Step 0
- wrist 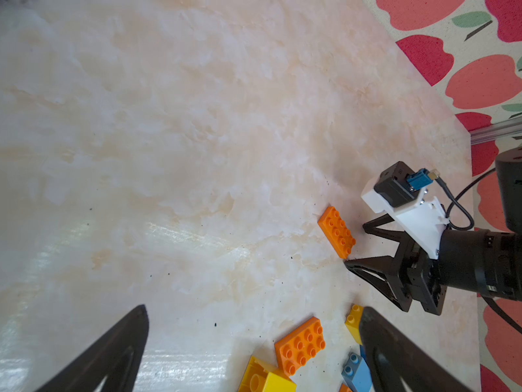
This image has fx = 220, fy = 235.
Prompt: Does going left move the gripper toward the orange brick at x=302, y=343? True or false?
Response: false

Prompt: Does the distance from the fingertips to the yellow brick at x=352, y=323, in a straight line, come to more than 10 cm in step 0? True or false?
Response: true

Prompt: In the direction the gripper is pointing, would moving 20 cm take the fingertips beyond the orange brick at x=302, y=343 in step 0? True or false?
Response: true

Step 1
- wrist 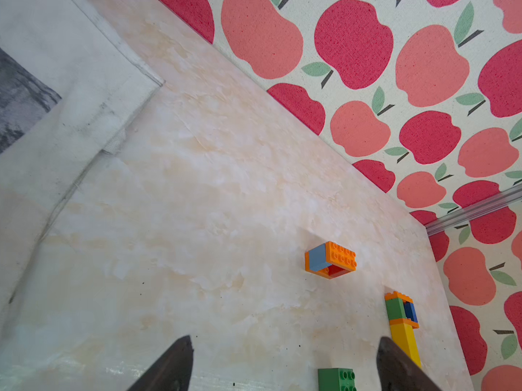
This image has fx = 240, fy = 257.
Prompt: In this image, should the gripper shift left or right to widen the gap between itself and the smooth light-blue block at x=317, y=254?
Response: left

